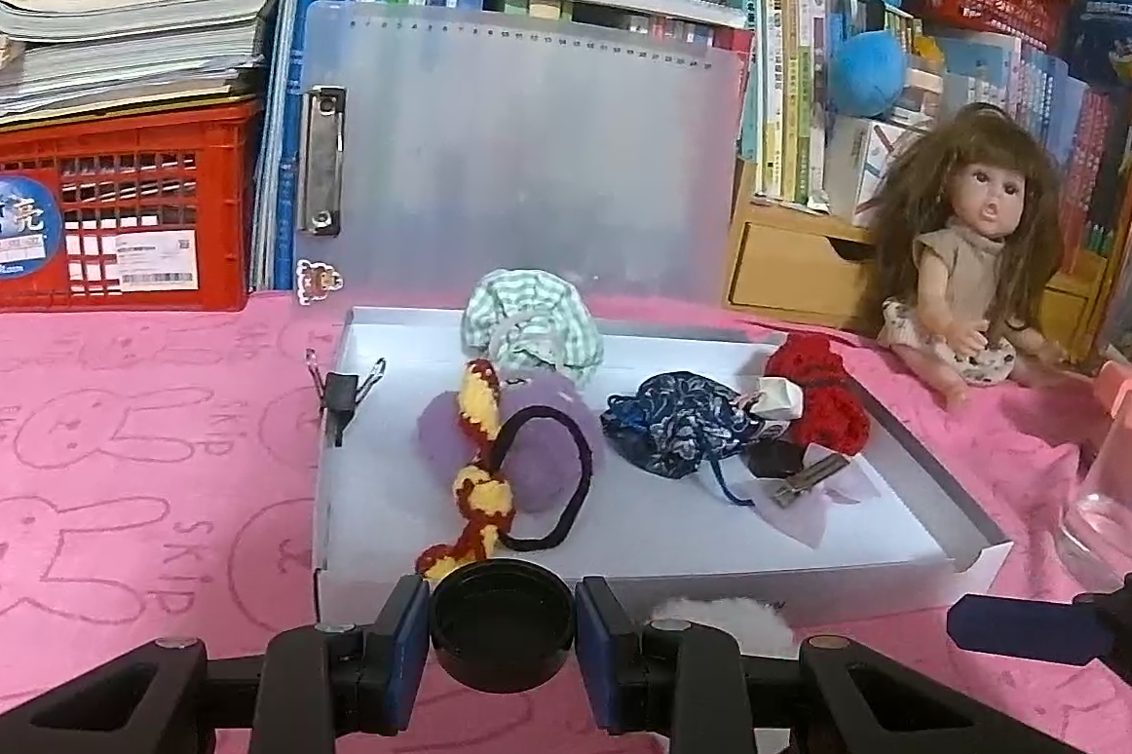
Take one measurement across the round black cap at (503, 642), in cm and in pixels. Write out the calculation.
Actual size ~ 3.0 cm
Edge pixels: (503, 558), (503, 693)
Apparent size = 693 - 558 = 135 px
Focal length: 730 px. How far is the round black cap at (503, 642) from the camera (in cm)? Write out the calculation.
Depth = focal length * actual size / apparent size = 730 * 3.0 / 135 = 16.2 cm
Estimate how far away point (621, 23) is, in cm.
49.2
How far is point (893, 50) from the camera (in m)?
0.496
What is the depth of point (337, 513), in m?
0.289
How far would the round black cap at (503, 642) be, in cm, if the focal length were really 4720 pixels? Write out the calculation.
Depth = focal length * actual size / apparent size = 4720 * 3.0 / 135 = 104.9 cm
